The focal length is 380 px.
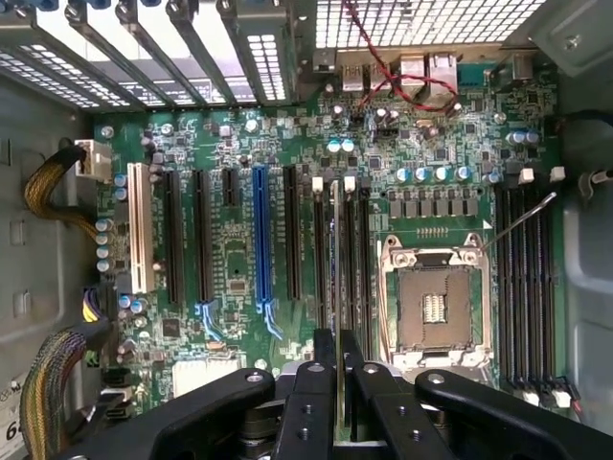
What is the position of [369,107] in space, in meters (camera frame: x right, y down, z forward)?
(0.043, -0.087, 0.258)

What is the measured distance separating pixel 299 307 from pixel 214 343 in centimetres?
6.4

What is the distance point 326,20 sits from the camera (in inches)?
7.53

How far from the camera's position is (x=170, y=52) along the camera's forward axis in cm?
18.0

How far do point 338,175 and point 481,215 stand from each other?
0.102 metres

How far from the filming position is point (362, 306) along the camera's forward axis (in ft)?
0.846

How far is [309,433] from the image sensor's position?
0.251ft

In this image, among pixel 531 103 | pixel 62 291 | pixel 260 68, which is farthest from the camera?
pixel 531 103

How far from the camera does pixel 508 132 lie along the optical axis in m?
0.258

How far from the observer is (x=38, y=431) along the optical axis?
0.590 ft

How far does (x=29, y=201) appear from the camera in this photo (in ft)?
0.642

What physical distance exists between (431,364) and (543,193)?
14.0 cm

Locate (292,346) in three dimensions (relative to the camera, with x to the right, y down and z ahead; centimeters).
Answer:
(-0.9, 7.8, 26.1)

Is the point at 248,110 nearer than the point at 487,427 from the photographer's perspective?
No

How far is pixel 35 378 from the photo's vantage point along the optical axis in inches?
7.00

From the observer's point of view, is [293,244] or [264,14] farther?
[293,244]

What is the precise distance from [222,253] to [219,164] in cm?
6.2

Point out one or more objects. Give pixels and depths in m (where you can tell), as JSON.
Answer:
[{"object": "ram", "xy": [337, 259]}, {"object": "CPU socket", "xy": [436, 307], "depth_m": 0.259}]
